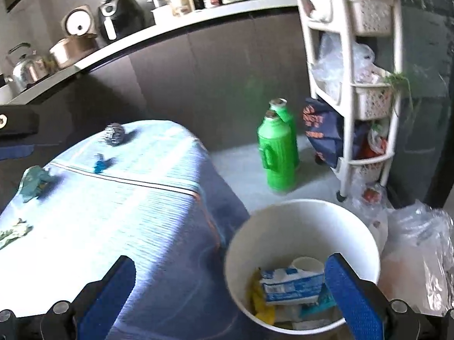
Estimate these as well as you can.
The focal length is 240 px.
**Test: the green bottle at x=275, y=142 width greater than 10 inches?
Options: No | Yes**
No

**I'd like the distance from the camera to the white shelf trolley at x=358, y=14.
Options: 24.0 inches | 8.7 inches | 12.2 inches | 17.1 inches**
17.1 inches

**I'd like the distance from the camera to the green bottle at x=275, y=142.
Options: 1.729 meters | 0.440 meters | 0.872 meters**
0.872 meters

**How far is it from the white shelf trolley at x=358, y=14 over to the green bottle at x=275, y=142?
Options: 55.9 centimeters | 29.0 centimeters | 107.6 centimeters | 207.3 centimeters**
55.9 centimeters

